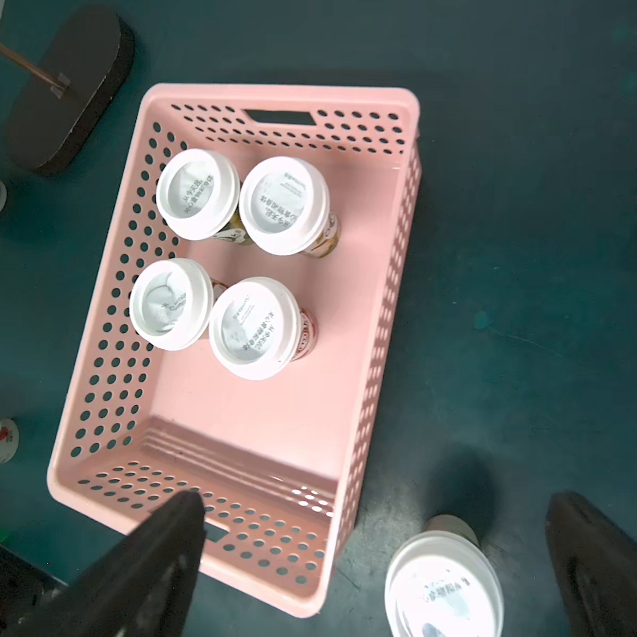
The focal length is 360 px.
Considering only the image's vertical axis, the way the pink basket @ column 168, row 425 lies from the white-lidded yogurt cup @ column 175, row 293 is down.
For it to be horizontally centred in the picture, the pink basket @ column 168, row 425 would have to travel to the right.
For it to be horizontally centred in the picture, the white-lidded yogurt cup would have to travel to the right.
